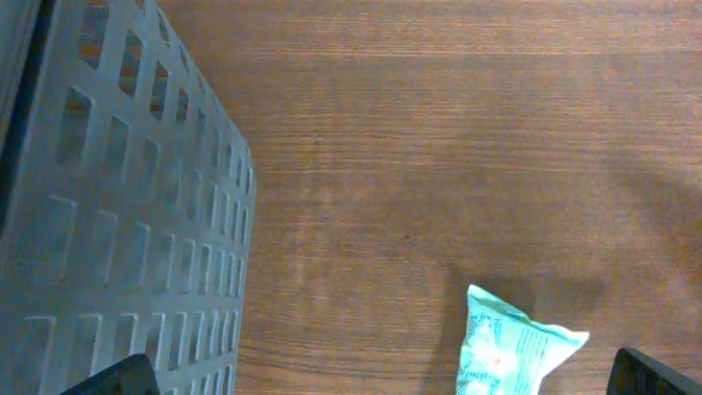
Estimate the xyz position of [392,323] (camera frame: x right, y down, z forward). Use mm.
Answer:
(33, 97, 349)

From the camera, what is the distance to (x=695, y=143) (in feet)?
1.133

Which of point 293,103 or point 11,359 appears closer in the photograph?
point 11,359

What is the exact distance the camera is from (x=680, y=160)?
1.130ft

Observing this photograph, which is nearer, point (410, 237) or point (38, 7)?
point (38, 7)

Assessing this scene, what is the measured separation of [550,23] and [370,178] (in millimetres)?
209

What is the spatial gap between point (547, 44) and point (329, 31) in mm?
192

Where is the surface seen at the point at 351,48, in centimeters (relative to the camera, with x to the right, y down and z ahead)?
(0.2, -13.2, 41.3)

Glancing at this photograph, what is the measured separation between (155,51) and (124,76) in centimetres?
2.7

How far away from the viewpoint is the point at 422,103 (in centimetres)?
39.0

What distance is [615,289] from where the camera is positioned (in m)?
0.328

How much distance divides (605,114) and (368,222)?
214 mm

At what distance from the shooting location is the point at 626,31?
378mm

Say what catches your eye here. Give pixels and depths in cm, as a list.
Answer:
- grey plastic lattice basket (102, 215): 16.8 cm

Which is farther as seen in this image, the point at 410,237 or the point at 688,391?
the point at 410,237

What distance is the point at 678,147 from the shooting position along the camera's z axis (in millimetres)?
347

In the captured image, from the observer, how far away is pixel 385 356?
0.344 metres

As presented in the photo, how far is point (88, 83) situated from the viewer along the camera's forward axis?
159mm
